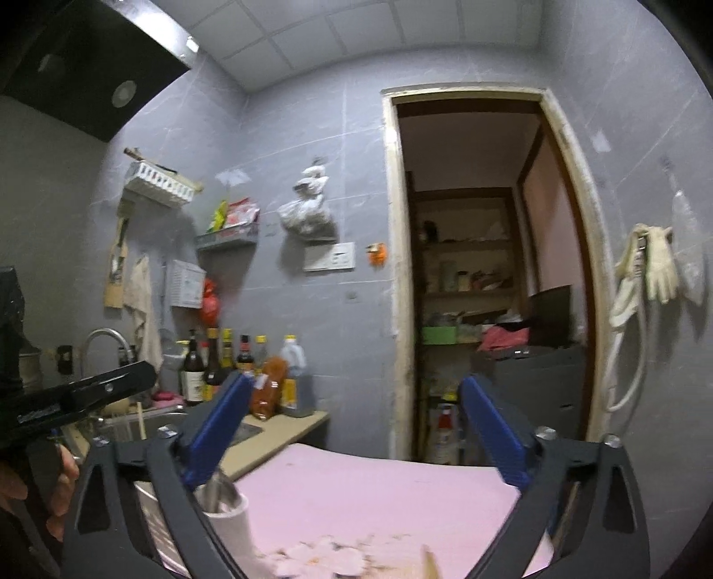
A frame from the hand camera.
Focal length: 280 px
proximity winner the spot at pixel (505, 336) vs the pink worktop at pixel (379, 490) ... The pink worktop at pixel (379, 490).
the spot at pixel (446, 223) camera distance ... 2.08 m.
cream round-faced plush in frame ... NO.
